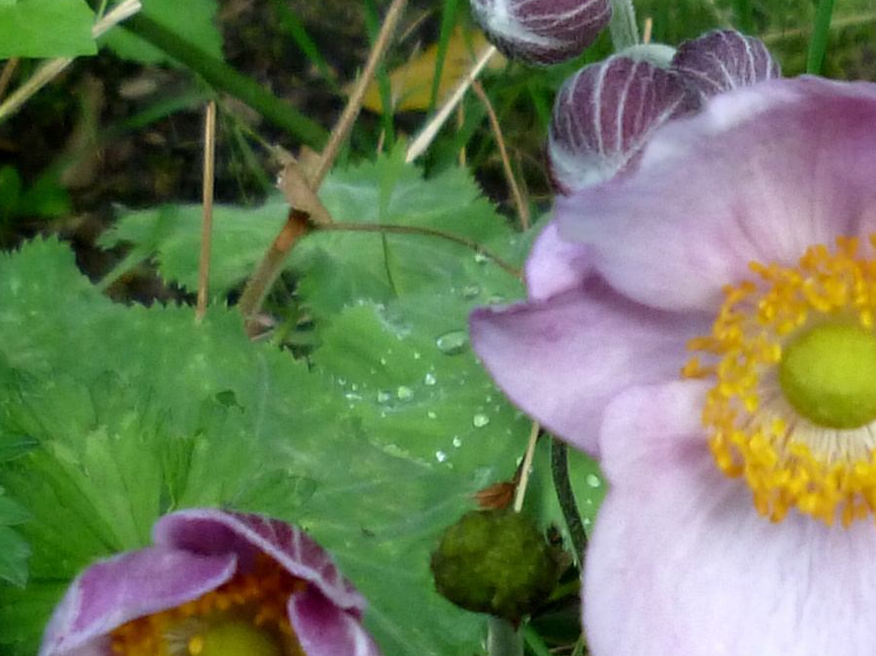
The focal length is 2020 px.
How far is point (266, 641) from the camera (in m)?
0.206
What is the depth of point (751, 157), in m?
0.175
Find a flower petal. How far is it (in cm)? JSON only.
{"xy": [761, 185], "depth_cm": 17.9}
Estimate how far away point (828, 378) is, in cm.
19.5
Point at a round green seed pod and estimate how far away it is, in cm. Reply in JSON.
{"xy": [495, 563], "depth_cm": 16.9}
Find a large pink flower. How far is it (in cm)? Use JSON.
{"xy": [862, 414], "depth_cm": 19.7}
